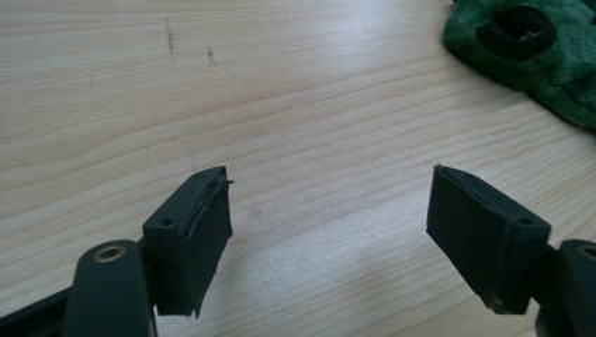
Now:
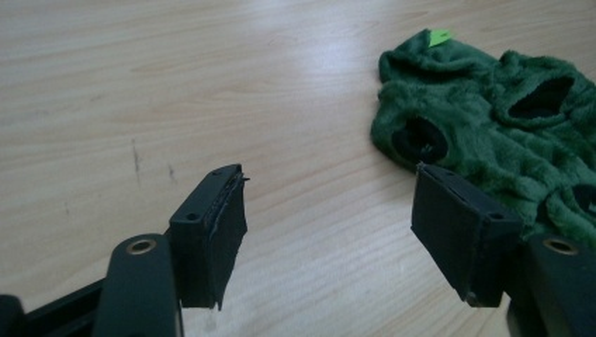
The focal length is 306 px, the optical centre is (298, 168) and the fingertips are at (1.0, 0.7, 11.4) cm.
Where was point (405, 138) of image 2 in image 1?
[496, 28]
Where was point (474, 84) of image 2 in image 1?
out of view
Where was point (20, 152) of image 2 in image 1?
[38, 18]
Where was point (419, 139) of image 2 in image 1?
[517, 27]
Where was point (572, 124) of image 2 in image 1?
out of view
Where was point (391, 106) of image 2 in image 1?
[471, 5]
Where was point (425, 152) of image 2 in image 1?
[526, 39]
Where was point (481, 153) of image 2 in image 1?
[588, 56]
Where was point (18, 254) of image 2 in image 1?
[37, 119]
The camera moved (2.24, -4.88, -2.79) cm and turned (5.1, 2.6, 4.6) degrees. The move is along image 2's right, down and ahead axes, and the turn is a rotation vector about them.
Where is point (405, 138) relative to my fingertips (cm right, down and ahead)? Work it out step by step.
Match in image 1: (496, 28)
Lens distortion: small
With the camera's turn undone = (496, 28) rotated by (-5.1, -2.6, -4.6) degrees = (460, 49)
Shift in y = 49 - 138 = -89 px
Pixels from centre = 49 - 168 = -119 px
Depth = (focal length * move down - pixels from centre * move ahead) / shift = (306 * (-4.88) - (-119) * (-2.79)) / (-89) = (-1493.28 - 332.01) / (-89) = -1825.29 / (-89) = 20.5 cm
Right of the camera = (x - centre x) * depth / focal length = (405 - 298) * 20.5 / 306 = 7.2 cm
Down from the camera = (y - centre y) * depth / focal length = (138 - 168) * 20.5 / 306 = -2.0 cm
Offset = (right, down, depth) - fingertips = (7.2, -2.0, 20.5) - (1.0, 0.7, 11.4) = (6.2, -2.7, 9.1) cm
Between the fingers? no
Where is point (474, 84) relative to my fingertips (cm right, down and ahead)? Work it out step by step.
Match in image 1: out of view, so can't triangulate
Depth ≈ 25.3 cm
Right of the camera ≈ 14.7 cm
Down from the camera ≈ -7.0 cm
Offset = (right, down, depth) - fingertips = (14.7, -7.0, 25.3) - (1.0, 0.7, 11.4) = (13.7, -7.7, 13.9) cm
Between the fingers? no
